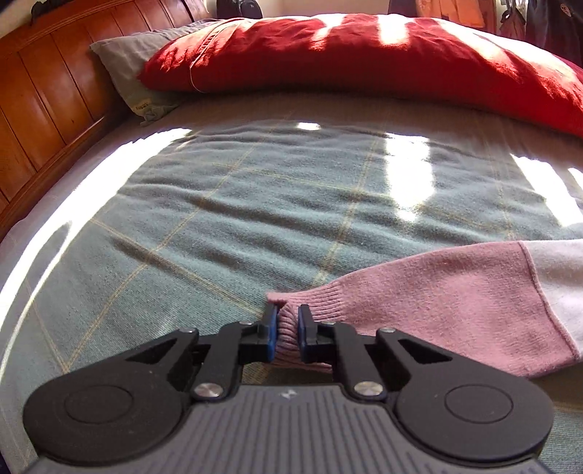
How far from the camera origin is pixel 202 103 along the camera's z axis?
576 millimetres

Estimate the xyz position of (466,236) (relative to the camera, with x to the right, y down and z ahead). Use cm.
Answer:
(15.2, -0.9, 19.6)

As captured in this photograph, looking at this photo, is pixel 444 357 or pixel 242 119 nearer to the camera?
pixel 444 357

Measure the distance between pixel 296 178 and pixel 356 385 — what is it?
24.8 cm

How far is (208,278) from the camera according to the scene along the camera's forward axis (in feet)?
0.697

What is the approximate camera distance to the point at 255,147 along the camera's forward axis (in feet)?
1.142

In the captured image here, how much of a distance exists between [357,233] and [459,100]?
0.356 meters

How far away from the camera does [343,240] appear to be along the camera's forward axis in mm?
217

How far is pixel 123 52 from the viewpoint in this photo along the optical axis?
54.4 centimetres

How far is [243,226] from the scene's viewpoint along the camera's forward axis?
0.247 metres

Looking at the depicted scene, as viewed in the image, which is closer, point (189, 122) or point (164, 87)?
point (189, 122)

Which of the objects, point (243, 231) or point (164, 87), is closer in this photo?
point (243, 231)

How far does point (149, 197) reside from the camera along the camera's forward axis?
319 mm

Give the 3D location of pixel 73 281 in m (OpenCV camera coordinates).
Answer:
(-0.251, 0.040, 0.241)

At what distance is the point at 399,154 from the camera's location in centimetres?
29.0

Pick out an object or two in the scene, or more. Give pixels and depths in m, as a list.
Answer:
- red duvet (364,55): 0.368 m

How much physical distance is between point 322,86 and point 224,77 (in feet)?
0.749

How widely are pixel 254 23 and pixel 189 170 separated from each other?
493 mm
